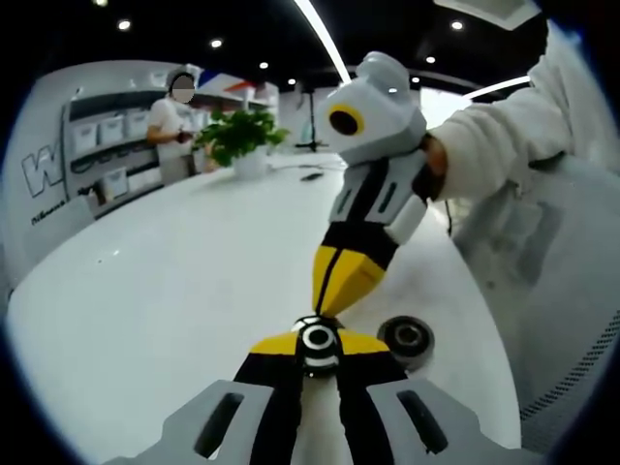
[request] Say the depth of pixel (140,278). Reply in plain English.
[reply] I'd estimate 199 millimeters.
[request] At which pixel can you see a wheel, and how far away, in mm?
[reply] (318,339), 120 millimeters
